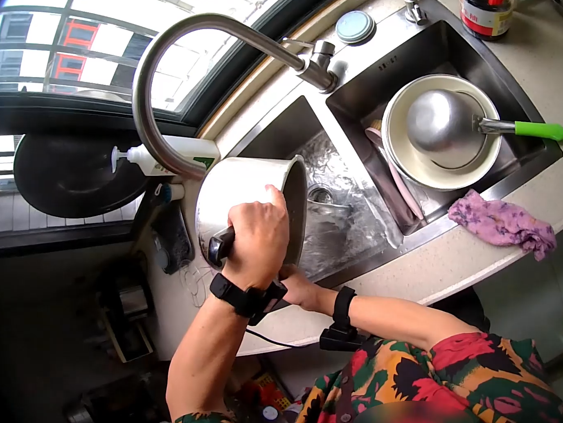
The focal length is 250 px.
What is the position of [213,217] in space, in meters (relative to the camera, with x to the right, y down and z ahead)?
(-0.110, 0.010, 0.396)

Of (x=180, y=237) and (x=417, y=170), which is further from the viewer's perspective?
(x=180, y=237)

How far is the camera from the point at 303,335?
1.758 ft

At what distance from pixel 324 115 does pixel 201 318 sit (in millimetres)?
414

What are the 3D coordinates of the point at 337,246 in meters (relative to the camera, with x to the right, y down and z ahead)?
(0.149, 0.095, 0.667)

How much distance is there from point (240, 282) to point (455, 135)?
35.9 centimetres

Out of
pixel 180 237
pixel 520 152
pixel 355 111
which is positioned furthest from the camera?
pixel 180 237

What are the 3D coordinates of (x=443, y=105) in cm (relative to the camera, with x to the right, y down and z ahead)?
(24.2, -16.5, 30.1)

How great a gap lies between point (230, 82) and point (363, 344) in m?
0.609

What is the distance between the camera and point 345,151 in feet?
1.482

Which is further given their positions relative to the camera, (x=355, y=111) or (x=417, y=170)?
(x=355, y=111)

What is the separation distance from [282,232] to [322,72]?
1.008ft

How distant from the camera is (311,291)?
38.0 cm

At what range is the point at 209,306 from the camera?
0.833ft

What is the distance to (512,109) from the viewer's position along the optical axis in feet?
0.940

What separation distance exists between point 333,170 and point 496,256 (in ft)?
1.528

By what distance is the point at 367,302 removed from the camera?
0.322 meters

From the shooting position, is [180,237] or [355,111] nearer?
[355,111]

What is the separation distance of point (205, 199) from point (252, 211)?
0.494 ft

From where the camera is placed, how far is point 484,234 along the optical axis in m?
0.291

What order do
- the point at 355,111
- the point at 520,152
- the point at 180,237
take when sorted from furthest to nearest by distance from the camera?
the point at 180,237 > the point at 355,111 > the point at 520,152

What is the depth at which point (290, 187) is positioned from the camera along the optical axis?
60.7 cm

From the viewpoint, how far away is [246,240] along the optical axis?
28.1cm
